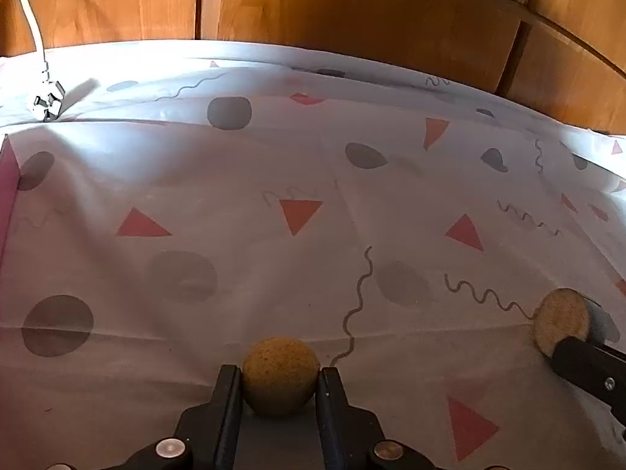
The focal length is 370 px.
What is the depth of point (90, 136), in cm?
20.5
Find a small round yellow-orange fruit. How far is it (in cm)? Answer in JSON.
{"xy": [281, 367], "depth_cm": 11.2}
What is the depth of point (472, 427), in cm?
12.3
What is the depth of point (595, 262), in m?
0.218
